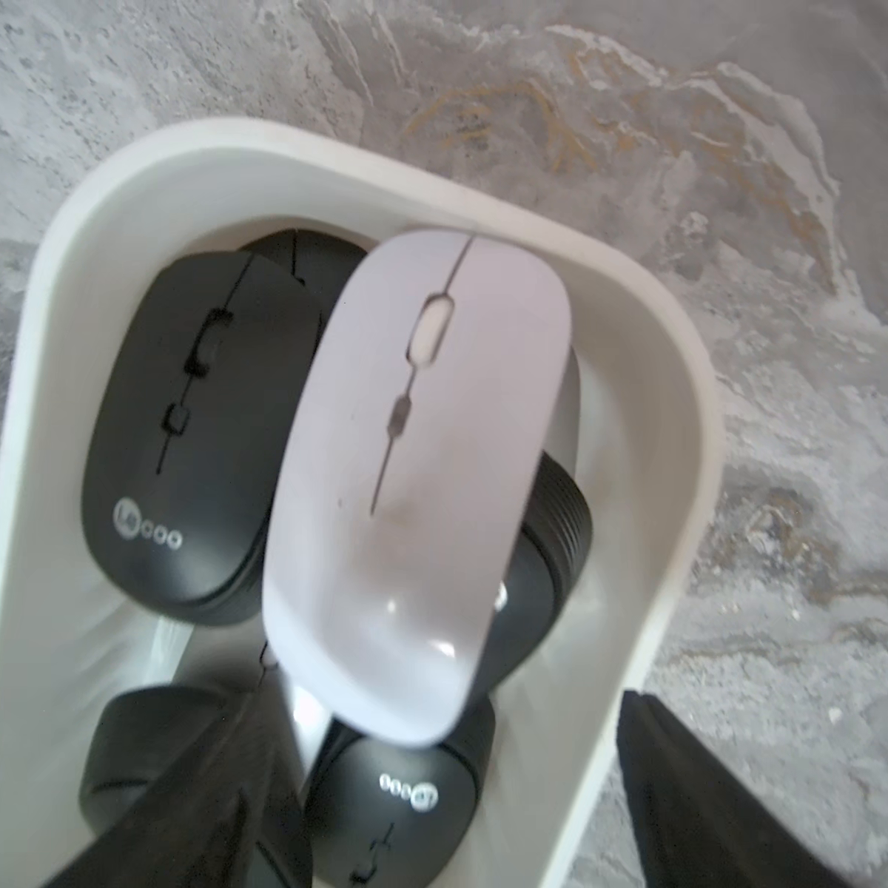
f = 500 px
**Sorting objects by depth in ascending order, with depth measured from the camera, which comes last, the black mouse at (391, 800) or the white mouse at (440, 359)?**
the black mouse

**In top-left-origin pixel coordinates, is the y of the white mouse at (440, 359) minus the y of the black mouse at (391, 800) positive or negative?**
negative

